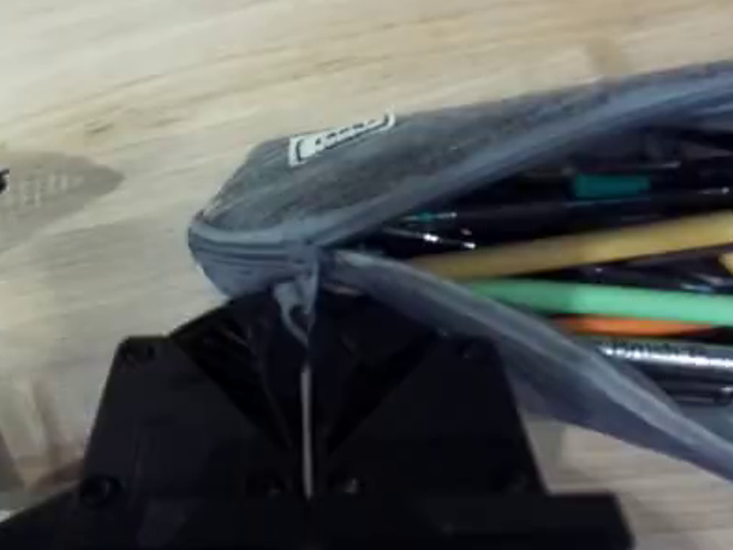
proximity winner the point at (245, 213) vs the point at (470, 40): The point at (245, 213).
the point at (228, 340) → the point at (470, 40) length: 17.0 cm.
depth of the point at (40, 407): 28.7 cm.
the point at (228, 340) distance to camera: 15.4 cm.
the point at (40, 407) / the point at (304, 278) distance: 16.2 cm.
